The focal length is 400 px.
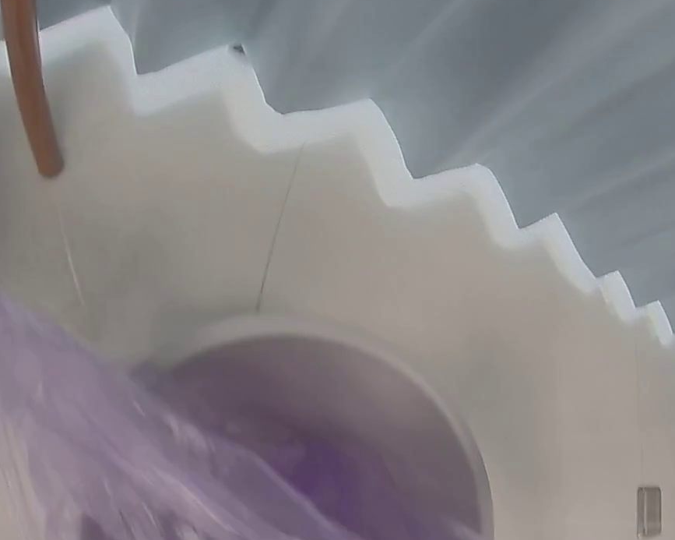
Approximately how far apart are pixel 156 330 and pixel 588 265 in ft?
2.497

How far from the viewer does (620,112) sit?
1.601 feet

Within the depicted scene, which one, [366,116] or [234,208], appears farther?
[366,116]

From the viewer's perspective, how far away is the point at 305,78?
0.502m

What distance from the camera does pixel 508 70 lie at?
0.452 metres

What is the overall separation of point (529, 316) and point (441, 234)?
20.1cm

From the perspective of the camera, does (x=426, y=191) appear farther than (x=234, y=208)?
Yes

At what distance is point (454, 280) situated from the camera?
595 mm

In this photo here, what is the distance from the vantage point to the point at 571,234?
2.378ft

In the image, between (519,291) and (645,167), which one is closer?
(645,167)

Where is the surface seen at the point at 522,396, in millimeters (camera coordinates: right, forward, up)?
(276, 548, -185)

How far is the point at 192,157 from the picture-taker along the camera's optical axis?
0.511 meters

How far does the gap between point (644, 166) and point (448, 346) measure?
398mm

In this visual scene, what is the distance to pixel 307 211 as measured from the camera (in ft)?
1.774

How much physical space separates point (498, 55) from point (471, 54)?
3.5cm

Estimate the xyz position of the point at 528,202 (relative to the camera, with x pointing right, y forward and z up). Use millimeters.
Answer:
(306, 642, 127)

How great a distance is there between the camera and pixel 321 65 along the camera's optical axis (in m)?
0.492

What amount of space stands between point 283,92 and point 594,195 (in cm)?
47.0

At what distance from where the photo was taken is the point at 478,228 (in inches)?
25.94

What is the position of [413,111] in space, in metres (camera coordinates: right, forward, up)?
(0.091, 0.563, 0.220)

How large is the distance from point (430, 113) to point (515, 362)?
384 mm
